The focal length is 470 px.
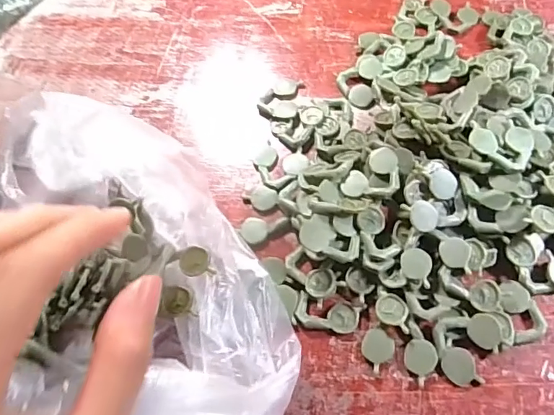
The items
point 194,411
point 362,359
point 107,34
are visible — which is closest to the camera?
point 194,411

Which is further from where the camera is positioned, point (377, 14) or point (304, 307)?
point (377, 14)

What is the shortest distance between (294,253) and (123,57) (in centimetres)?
19.5

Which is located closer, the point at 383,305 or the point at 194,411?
the point at 194,411

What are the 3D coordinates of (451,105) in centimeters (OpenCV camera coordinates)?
(10.2, -6.0, 26.2)

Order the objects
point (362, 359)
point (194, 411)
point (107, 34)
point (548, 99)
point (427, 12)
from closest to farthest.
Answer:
point (194, 411) → point (362, 359) → point (548, 99) → point (427, 12) → point (107, 34)

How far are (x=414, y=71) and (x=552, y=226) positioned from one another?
0.124 metres

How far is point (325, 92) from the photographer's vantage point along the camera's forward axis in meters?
0.298

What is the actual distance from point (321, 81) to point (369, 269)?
13.3cm

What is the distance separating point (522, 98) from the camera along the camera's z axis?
9.73 inches

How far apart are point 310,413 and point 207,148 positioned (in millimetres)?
159

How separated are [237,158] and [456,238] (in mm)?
134

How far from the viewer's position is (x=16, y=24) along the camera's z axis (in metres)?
0.358

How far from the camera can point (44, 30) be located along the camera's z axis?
35.4cm

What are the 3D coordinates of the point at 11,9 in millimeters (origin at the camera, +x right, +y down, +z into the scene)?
(-197, -149, 356)

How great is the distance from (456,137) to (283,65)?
12.8cm

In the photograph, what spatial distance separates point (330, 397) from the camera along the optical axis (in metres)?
0.226

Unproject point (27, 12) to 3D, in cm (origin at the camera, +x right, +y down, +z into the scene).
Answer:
(-18.8, -14.9, 36.1)

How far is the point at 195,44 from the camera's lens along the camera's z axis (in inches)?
13.10

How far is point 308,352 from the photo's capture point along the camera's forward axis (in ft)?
0.773

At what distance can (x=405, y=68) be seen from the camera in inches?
11.33

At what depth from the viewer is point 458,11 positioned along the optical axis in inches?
12.29

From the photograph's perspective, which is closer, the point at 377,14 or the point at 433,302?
the point at 433,302
